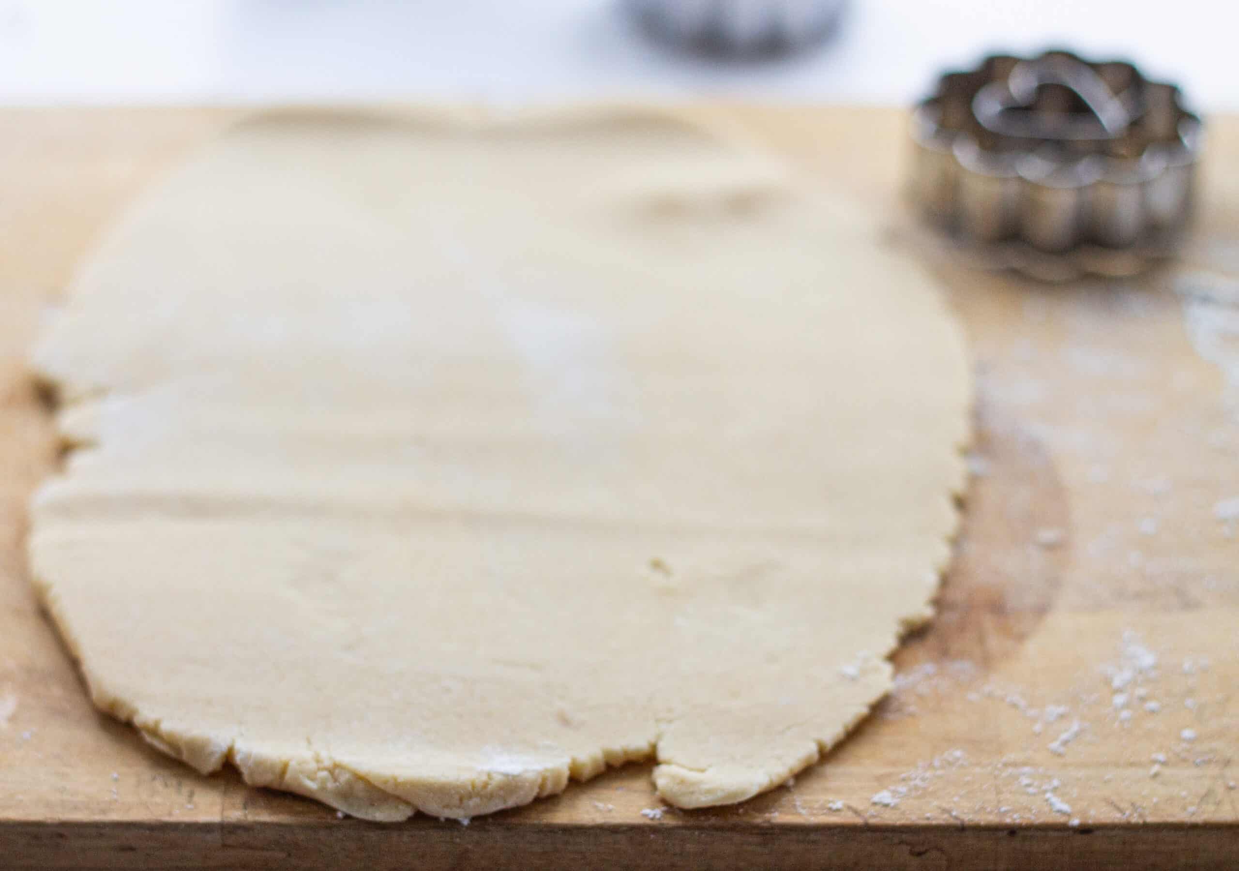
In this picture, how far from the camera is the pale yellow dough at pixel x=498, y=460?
Around 0.441 m.
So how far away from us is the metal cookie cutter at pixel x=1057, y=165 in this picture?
Around 0.509 m.
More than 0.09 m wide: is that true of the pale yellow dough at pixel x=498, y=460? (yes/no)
Yes.
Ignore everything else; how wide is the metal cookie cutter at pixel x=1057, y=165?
Around 0.072 m.
